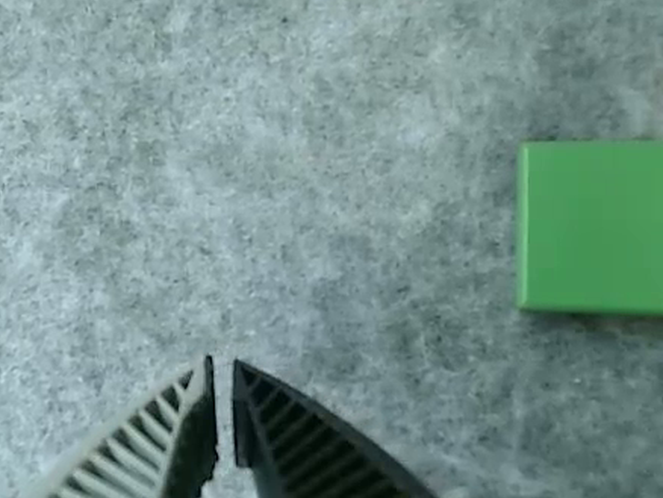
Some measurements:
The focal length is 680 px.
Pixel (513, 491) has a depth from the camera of 13.6 centimetres.
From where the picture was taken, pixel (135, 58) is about 16.3 centimetres away.
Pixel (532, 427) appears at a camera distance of 13.7 centimetres.
